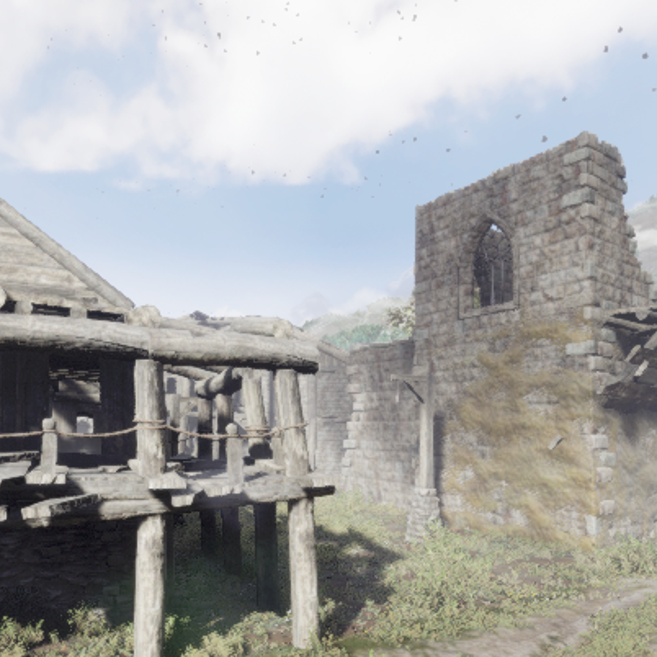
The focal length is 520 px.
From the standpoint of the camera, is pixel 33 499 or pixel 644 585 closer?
pixel 33 499

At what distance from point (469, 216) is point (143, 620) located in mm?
16083

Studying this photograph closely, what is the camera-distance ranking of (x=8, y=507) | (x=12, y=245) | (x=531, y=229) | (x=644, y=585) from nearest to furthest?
(x=8, y=507)
(x=12, y=245)
(x=644, y=585)
(x=531, y=229)

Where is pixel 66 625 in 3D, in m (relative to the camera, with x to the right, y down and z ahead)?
(-4.46, 5.07, 7.86)

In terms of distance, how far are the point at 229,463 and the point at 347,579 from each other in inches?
247

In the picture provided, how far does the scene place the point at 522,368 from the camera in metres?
16.5

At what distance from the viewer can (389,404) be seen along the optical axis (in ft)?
72.5

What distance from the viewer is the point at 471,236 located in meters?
18.6

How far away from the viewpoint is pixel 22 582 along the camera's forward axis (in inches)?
307

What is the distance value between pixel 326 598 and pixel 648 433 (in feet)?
37.9

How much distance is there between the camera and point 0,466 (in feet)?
22.7

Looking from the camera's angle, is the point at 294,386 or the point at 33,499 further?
the point at 294,386

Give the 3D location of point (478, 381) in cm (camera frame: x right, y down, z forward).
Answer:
(465, 182, 1750)

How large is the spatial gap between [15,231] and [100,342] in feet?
12.3

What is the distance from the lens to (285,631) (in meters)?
8.67

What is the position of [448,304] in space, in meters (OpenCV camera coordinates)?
(3.97, -0.68, 18.94)

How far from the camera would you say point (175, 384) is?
108 ft

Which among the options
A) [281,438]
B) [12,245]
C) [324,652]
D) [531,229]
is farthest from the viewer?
[531,229]

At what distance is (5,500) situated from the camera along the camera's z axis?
21.6 ft

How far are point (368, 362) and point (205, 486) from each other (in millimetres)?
16438

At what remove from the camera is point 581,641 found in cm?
803

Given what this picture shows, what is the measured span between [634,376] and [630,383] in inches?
34.0

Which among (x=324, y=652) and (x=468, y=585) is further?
(x=468, y=585)
